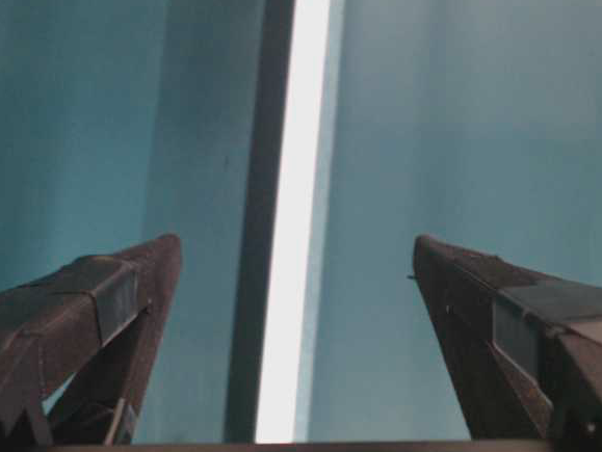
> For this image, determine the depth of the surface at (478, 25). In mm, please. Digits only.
354
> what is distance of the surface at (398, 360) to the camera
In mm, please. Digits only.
330
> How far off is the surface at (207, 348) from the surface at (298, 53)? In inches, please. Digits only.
6
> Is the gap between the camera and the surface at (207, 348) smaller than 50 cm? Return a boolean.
true
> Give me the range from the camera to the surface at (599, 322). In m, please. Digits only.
0.09
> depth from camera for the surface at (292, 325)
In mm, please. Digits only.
328
